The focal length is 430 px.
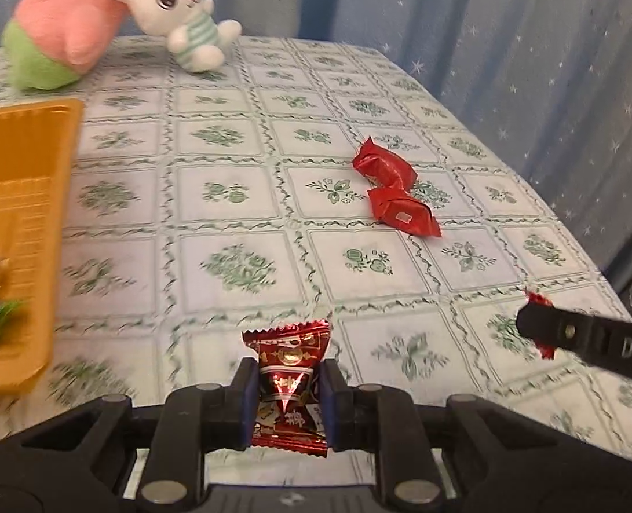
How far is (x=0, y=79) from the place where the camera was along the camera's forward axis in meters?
0.451

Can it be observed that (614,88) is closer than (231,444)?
No

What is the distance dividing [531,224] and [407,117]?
0.217 meters

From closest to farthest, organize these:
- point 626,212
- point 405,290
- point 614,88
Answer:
point 405,290 → point 614,88 → point 626,212

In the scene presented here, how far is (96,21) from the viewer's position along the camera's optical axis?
0.390m

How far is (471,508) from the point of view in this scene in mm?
54

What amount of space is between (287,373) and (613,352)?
0.125 m

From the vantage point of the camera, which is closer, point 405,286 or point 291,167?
point 405,286

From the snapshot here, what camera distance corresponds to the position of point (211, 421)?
90 millimetres

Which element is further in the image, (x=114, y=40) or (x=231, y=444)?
(x=114, y=40)

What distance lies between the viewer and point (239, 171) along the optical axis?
1.253 ft

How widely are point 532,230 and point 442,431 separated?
1.295 feet

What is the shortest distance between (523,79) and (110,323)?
919mm

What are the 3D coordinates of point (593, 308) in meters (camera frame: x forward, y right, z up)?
(0.352, 0.268, -0.049)

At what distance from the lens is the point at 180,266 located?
0.294 meters

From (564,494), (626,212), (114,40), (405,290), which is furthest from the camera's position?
(626,212)

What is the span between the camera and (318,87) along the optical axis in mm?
558

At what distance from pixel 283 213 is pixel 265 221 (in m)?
0.019

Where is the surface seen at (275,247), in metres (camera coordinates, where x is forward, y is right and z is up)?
(0.325, -0.031, 0.007)

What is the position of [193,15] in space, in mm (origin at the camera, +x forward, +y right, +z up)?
(479, -153, 311)

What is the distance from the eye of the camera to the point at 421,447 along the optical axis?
0.074 metres

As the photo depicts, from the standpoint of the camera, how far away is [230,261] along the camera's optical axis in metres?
0.306
